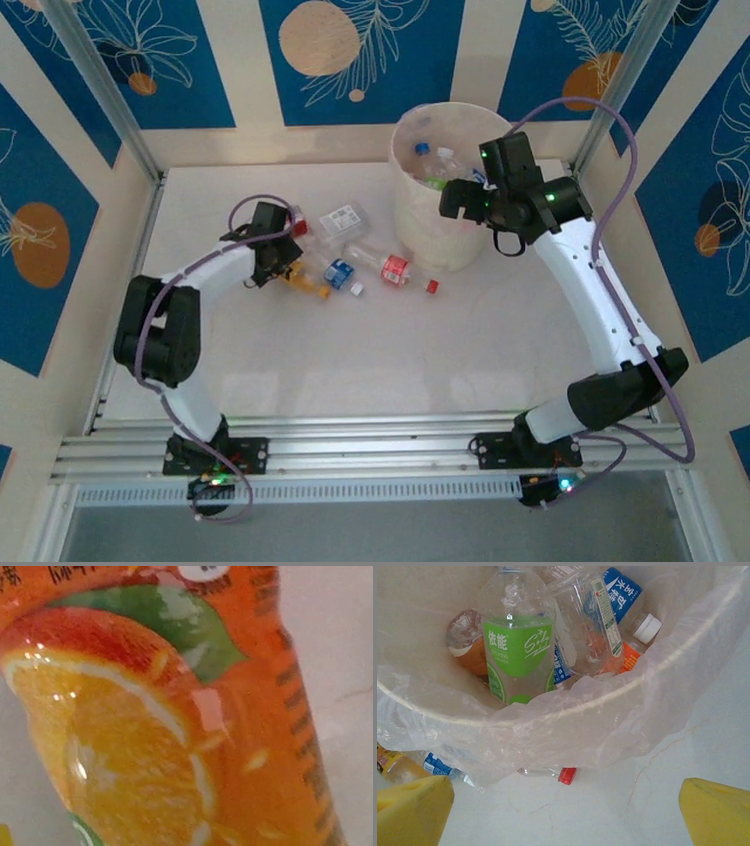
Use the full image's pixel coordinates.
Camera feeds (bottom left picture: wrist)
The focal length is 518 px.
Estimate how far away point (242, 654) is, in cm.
9.0
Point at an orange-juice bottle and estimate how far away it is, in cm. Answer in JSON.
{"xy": [171, 763], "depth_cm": 8.8}
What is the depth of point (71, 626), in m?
0.085
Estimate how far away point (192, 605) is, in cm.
8.6
